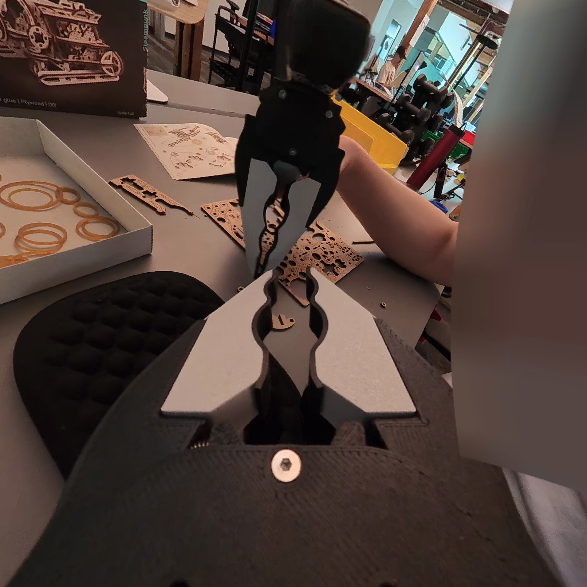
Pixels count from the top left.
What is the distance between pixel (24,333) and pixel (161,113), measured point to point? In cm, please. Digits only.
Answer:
44.5
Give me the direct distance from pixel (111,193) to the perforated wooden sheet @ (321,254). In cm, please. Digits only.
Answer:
23.7
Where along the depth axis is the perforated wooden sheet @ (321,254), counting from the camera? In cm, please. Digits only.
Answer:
34.3
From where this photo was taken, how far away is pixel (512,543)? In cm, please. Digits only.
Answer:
4.3
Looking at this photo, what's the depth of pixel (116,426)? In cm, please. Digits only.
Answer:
6.1
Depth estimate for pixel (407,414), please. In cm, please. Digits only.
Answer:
6.3
